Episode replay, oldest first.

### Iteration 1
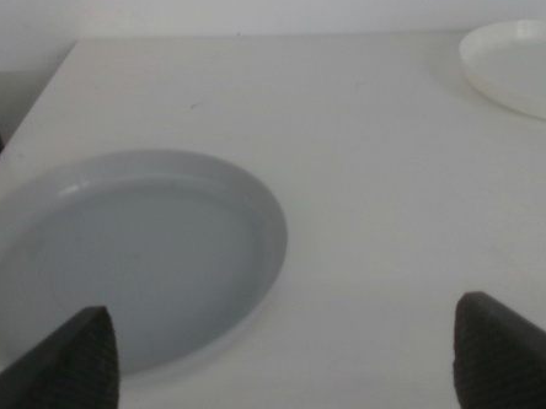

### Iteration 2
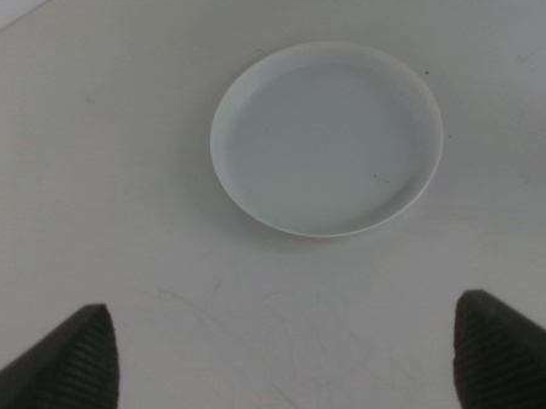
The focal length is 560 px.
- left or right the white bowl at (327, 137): right
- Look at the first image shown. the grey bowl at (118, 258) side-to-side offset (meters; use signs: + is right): -0.095
